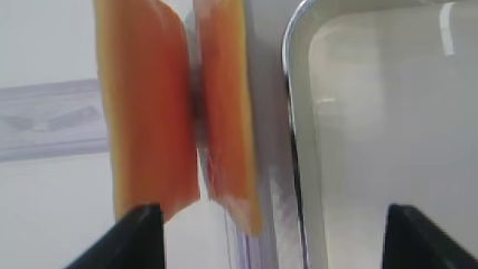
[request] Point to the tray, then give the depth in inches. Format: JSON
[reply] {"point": [301, 193], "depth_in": 10}
